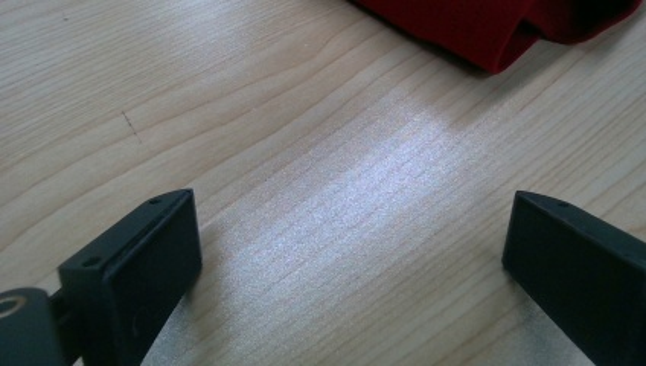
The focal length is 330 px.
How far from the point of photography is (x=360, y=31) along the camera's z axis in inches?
5.74

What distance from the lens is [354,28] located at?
147 mm

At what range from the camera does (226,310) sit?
3.61 inches

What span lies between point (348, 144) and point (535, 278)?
6.9cm

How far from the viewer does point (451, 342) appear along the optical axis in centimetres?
8.9

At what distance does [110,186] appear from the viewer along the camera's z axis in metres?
0.109

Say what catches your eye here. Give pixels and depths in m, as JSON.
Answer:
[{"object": "red cloth", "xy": [494, 26], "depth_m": 0.122}]

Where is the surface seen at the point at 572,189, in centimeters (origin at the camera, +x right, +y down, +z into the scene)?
(8.5, 0.2, 11.2)

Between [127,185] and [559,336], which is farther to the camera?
[127,185]

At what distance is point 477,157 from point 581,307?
61mm

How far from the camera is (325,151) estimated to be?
0.117 meters

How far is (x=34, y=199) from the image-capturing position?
10.7 centimetres

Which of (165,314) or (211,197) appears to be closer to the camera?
(165,314)

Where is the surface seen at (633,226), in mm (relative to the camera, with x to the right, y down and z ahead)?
(100, 14, 106)

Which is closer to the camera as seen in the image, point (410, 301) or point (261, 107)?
point (410, 301)

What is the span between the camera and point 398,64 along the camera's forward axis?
13.7 cm

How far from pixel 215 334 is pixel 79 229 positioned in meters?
0.055

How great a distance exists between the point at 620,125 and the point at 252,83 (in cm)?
14.2
